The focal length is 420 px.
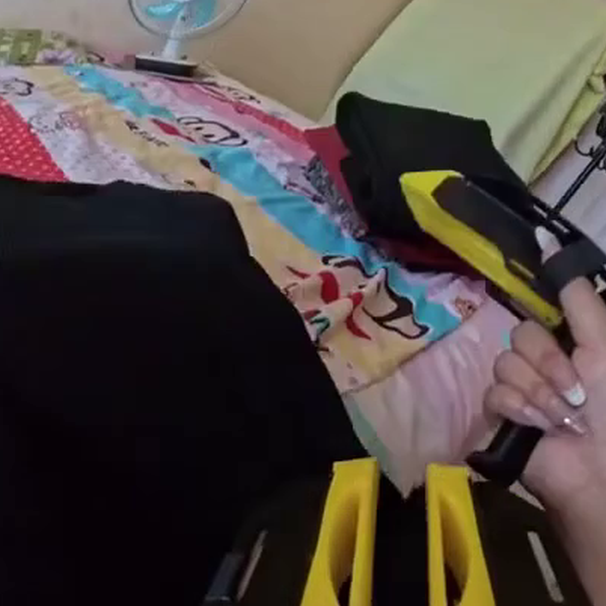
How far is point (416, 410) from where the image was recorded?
374mm

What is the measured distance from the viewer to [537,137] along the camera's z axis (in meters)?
1.77

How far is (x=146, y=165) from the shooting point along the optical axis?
2.041 feet

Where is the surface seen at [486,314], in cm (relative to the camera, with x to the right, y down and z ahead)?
(26.0, 0.5, 59.0)

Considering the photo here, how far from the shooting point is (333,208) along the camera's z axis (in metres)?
0.70

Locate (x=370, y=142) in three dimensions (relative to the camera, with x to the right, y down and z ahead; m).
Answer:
(0.081, -0.227, 0.598)

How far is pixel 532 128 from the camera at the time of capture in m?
1.76

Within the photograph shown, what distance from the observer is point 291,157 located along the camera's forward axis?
0.86 metres

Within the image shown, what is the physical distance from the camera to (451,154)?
0.62 metres

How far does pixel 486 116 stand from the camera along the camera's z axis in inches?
70.76

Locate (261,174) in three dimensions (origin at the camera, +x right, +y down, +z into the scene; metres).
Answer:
(-0.075, -0.222, 0.754)

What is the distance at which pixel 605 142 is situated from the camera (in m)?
1.59

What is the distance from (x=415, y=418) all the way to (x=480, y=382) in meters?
0.15
